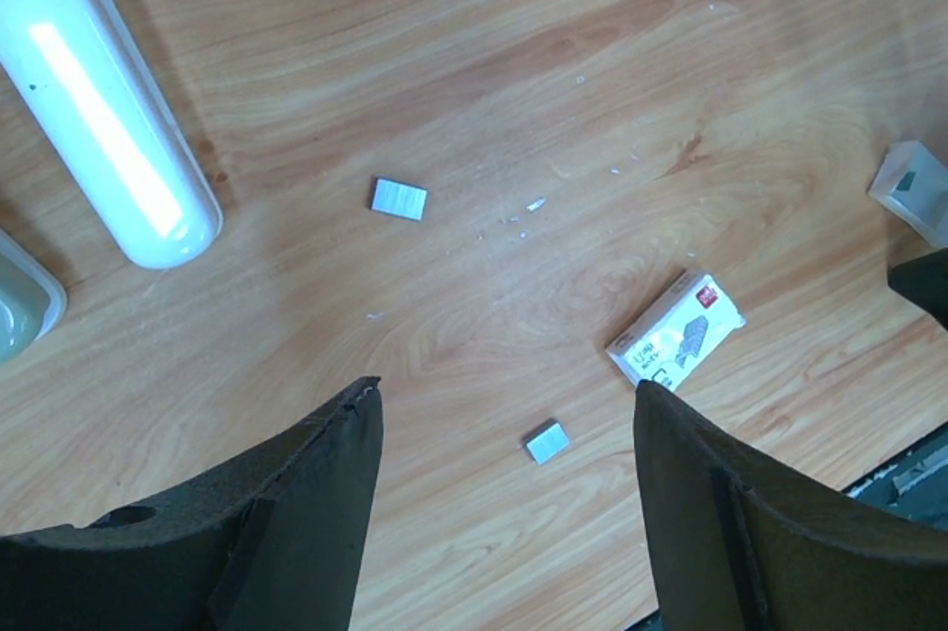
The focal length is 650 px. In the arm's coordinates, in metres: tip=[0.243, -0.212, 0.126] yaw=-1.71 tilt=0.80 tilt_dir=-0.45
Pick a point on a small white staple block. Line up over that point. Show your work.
Small white staple block: pixel (396, 198)
Where the gripper would land: (419, 316)
Gap right in the picture ≈ -0.009 m
Gap up in the picture ≈ 0.046 m
Picture right, in the arm's axes = (cos(yaw), sin(yaw)) = (cos(-1.71), sin(-1.71)) = (-0.139, -0.990)
Picture up, in the arm's axes = (-sin(yaw), cos(yaw)) = (0.990, -0.139)
Move = gap right × picture right + gap up × picture up = -0.009 × (-0.139, -0.990) + 0.046 × (0.990, -0.139) = (0.047, 0.003) m
Target = tip + move = (0.243, -0.212) + (0.047, 0.003) = (0.290, -0.209) m
Length of the move = √(0.047² + 0.003²) = 0.047 m
Lined up to begin with (within 0.02 m)? 0.047 ≥ 0.02, so no
